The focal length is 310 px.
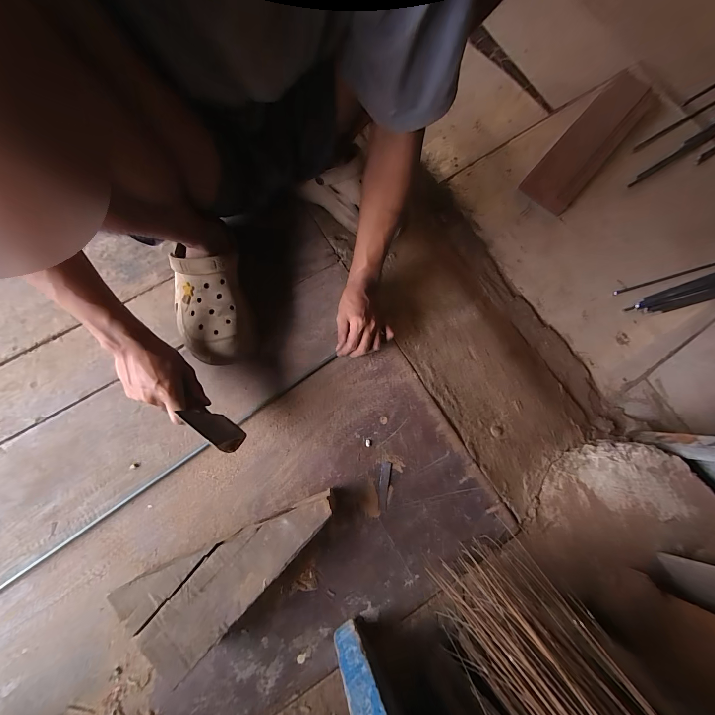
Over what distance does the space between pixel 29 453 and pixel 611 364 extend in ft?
3.84

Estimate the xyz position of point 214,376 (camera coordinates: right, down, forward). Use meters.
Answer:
(-0.241, 0.031, 0.520)

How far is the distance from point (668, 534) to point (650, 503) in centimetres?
5.1

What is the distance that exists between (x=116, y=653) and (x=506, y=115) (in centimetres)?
138.6

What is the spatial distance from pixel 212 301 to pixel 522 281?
70.3 cm

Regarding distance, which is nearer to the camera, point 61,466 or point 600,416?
point 61,466

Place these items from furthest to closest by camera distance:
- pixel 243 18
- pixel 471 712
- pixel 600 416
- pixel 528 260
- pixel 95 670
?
pixel 528 260, pixel 600 416, pixel 95 670, pixel 471 712, pixel 243 18

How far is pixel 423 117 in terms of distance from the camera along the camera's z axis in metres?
0.34

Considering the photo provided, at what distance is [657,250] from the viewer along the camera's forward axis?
0.83m

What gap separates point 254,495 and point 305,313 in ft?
1.02

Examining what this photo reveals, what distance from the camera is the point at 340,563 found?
460 mm

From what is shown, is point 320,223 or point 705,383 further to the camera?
point 705,383

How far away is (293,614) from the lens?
44.4 centimetres

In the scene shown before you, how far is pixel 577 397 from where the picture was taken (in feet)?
2.26

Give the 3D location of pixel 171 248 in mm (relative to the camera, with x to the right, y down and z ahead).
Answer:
(-352, -206, 583)

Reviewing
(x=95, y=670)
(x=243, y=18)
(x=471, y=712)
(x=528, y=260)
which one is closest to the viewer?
(x=243, y=18)

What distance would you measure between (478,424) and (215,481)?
0.45 meters

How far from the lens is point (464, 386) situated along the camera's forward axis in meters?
0.56

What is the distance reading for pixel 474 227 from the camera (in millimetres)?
777

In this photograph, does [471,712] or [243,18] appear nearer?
[243,18]

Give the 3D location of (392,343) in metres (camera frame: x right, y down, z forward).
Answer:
(0.063, -0.024, 0.548)

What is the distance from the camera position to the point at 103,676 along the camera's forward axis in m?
0.43

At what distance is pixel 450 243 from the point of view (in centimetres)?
73.5
